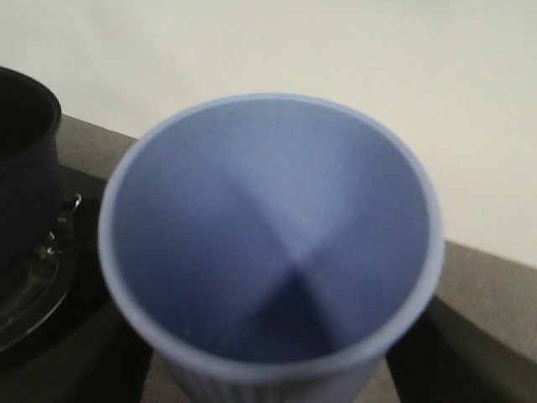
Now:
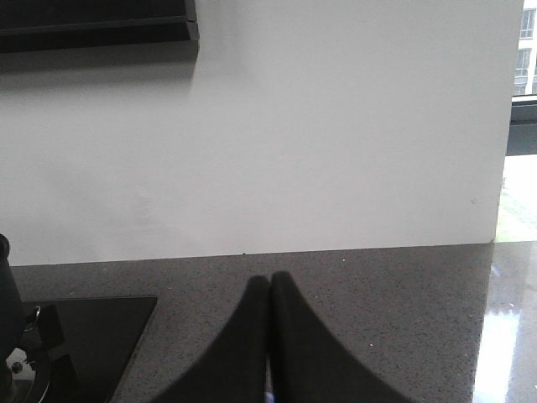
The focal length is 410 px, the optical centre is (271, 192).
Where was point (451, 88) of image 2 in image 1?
out of view
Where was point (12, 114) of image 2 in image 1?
out of view
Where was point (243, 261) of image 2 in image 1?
hidden
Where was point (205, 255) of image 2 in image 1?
hidden
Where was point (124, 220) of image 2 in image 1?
hidden
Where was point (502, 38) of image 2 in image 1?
out of view
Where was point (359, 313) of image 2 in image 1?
hidden
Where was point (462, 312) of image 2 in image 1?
out of view
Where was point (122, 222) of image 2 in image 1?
hidden
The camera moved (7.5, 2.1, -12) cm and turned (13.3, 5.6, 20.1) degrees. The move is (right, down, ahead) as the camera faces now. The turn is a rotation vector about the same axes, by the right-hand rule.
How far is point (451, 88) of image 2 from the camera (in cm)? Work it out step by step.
Match in image 1: out of view, so can't triangulate
Depth ≈ 54.6 cm
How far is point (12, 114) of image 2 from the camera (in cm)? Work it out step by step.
Match in image 1: out of view, so can't triangulate
Depth ≈ 54.8 cm
